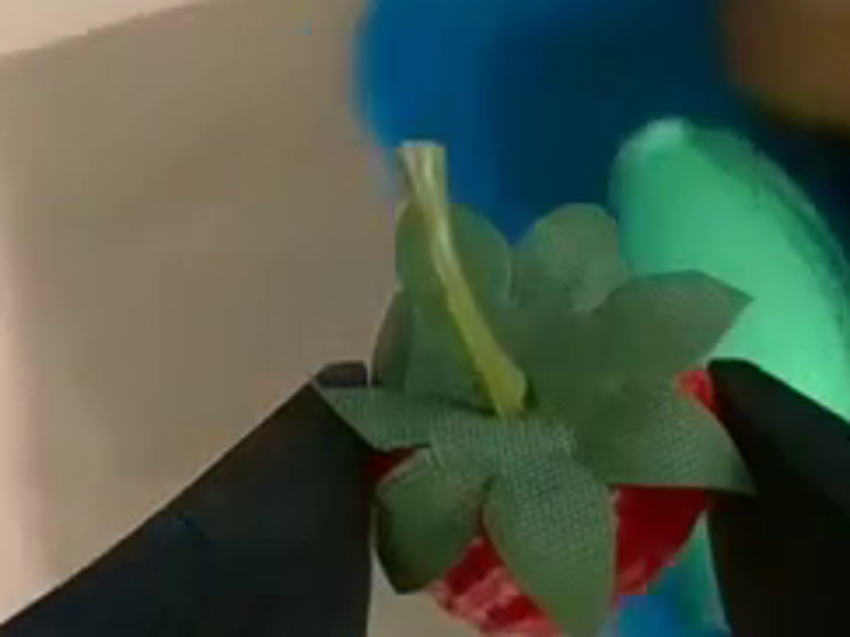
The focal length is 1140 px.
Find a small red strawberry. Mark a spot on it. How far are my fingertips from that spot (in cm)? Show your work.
Where the fingertips would meet: pixel (557, 413), depth ~ 10.9 cm
Small red strawberry: pixel (536, 421), depth ~ 9.3 cm
Forward = object depth - fingertip depth = 9.3 - 10.9 = -1.6 cm
Right of the fingertips ~ -0.3 cm
Down from the fingertips ~ -0.2 cm
Total distance = sqrt(forward**2 + right**2 + down**2) = sqrt((-1.6)**2 + (-0.3)**2 + (-0.2)**2) = 1.6 cm
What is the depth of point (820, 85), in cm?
19.0
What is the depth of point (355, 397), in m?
0.097
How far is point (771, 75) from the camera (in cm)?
19.5
